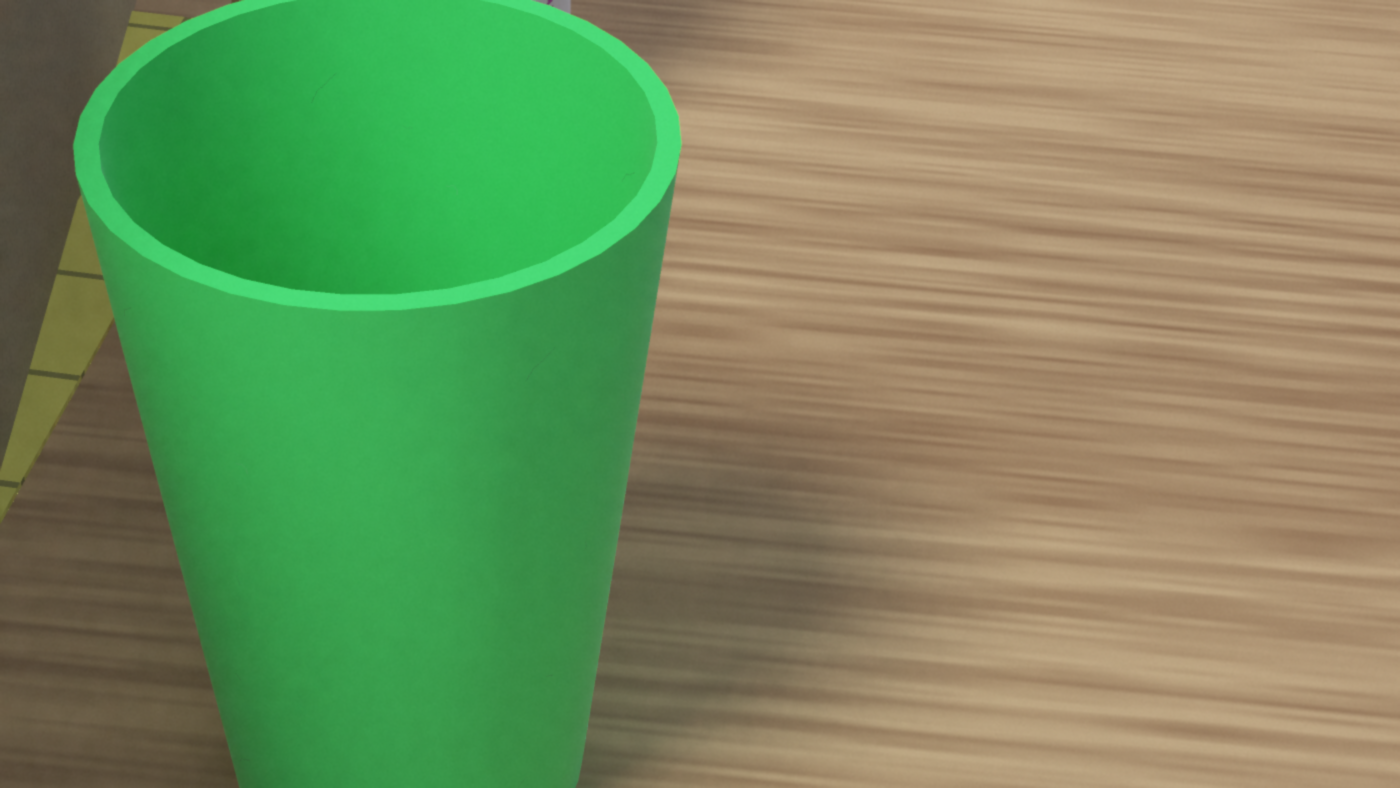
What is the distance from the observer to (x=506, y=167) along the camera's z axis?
1.138 ft

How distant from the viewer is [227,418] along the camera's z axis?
298 mm

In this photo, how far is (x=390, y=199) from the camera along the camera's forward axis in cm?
35.3

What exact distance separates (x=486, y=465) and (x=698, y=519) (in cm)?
12.3

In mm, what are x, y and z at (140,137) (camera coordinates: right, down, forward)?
(-72, -33, 321)

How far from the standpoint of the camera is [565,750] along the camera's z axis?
14.13 inches

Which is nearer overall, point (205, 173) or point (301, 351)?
point (301, 351)

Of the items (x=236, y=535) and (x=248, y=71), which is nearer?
(x=236, y=535)

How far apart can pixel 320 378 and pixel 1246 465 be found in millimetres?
206

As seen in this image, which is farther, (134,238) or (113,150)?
(113,150)

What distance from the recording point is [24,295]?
17.34 inches

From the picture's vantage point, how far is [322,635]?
0.321m

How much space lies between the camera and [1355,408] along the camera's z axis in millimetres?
453

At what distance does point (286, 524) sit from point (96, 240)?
4.1 cm

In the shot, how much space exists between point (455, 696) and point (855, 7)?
0.881 feet

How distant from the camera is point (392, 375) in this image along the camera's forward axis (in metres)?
0.288

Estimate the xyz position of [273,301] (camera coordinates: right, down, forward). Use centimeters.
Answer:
(-4.8, -1.0, 28.1)
